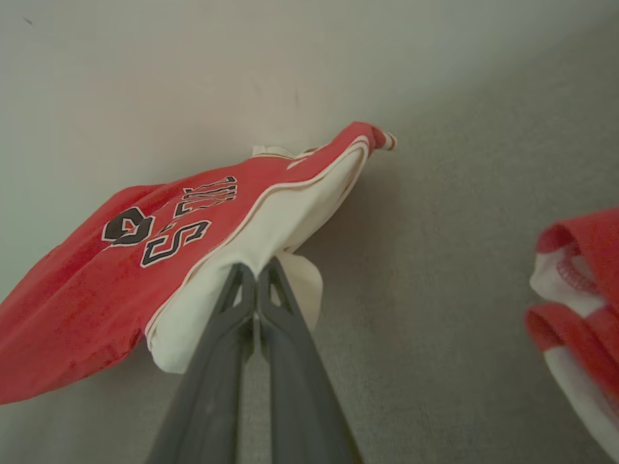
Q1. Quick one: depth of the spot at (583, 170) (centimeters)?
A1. It's about 21.3 centimeters away.

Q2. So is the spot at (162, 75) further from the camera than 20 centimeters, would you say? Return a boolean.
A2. True

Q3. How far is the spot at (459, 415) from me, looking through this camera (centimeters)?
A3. 16.9 centimeters.

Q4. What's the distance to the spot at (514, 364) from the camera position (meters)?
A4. Its depth is about 0.170 meters.

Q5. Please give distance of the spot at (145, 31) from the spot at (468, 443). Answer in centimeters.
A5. roughly 41.4 centimeters

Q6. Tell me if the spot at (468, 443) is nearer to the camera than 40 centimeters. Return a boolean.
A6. True

